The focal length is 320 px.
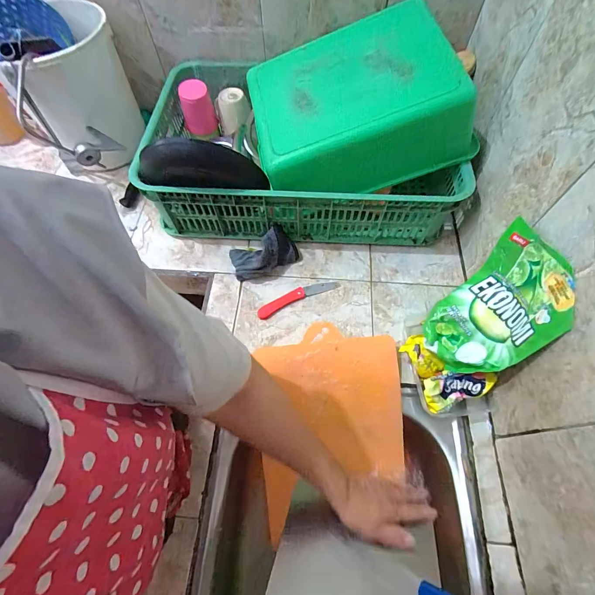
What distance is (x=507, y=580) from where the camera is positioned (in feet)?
1.363

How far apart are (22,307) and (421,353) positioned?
1.678 feet

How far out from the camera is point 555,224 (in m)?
0.390

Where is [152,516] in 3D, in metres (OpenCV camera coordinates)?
(-0.121, 0.183, 0.267)

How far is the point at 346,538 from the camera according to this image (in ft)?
1.345

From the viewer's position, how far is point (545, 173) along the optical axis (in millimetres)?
414

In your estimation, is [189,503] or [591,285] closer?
[591,285]

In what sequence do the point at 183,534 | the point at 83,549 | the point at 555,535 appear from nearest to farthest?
1. the point at 83,549
2. the point at 555,535
3. the point at 183,534

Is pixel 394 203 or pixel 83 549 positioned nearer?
pixel 83 549

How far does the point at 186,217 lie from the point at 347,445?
51.4 centimetres

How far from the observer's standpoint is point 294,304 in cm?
59.3

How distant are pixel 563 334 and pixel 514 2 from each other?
0.518 meters

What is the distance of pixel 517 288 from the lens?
0.443 m

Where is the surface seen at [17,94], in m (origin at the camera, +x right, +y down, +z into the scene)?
(-0.500, -0.363, 0.570)

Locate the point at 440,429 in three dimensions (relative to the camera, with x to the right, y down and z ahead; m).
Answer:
(0.234, 0.215, 0.522)

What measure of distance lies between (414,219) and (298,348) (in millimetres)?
315

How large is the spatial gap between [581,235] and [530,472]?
296mm

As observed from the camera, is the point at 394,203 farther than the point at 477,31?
No

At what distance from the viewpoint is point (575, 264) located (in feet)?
1.165

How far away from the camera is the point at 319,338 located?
526 millimetres

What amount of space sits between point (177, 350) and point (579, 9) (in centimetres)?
57.2

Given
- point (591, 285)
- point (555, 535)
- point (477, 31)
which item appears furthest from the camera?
point (477, 31)

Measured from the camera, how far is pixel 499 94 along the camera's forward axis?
0.528 meters
